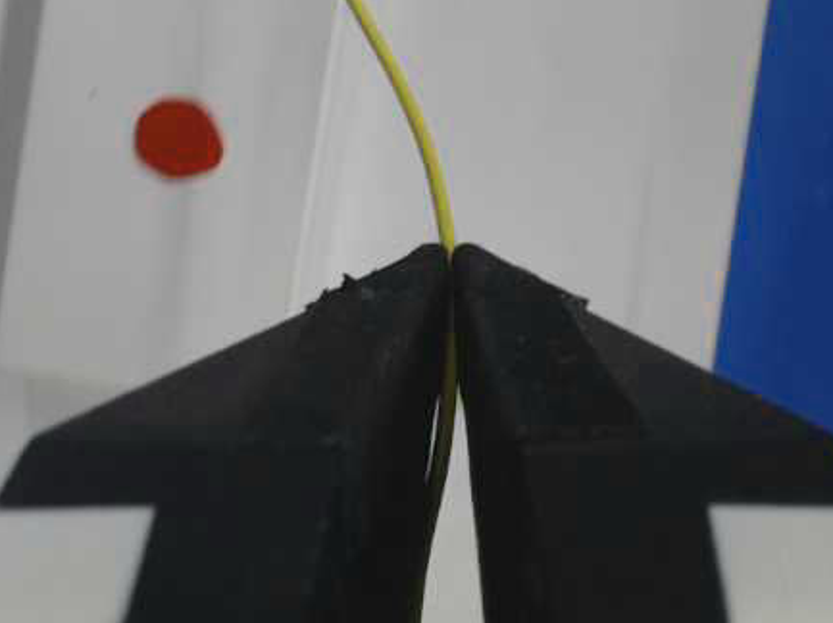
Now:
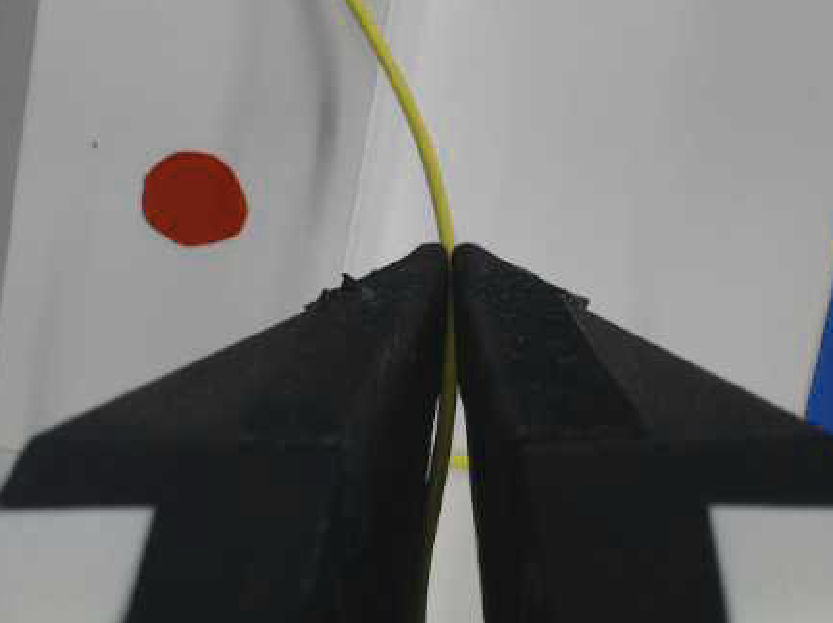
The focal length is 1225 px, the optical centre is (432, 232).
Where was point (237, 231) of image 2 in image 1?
[216, 164]
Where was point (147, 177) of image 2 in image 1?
[137, 120]
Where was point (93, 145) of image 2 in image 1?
[92, 91]
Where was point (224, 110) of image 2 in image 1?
[204, 59]
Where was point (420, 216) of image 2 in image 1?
[377, 164]
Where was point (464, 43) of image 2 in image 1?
[411, 12]
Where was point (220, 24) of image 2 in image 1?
out of view
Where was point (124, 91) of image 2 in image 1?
[118, 44]
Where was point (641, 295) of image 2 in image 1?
[573, 231]
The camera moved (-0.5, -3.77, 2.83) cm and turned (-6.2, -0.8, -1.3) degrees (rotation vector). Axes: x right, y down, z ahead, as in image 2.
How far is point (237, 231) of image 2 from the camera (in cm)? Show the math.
Match in image 1: (216, 164)
Lens distortion: small
Without the rotation = (216, 164) rotated by (6.2, 0.8, 1.3) degrees = (234, 25)
Disparity in y = 25 - 231 = -206 px
Pixels from centre = 25 - 232 = -207 px
Depth = (focal length · move down - pixels from centre · move ahead) / disparity = (1225 · (-3.77) - (-207) · 2.83) / (-206) = (-4618.25 - (-585.81)) / (-206) = -4032.44 / (-206) = 19.6 cm
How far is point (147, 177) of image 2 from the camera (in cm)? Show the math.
Match in image 1: (137, 120)
Lens distortion: small
Without the rotation = (137, 120) rotated by (6.2, 0.8, 1.3) degrees = (155, -22)
Disparity in y = -22 - 177 = -199 px
Pixels from centre = -22 - 232 = -254 px
Depth = (focal length · move down - pixels from centre · move ahead) / disparity = (1225 · (-3.77) - (-254) · 2.83) / (-199) = (-4618.25 - (-718.82)) / (-199) = -3899.43 / (-199) = 19.6 cm
